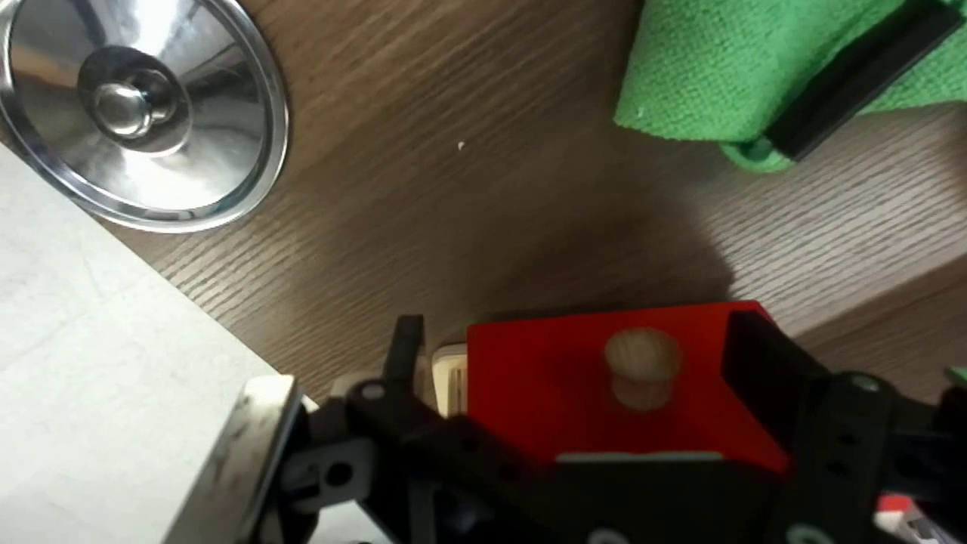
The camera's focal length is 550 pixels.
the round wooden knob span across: 2.2 cm.
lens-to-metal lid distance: 18.7 cm.
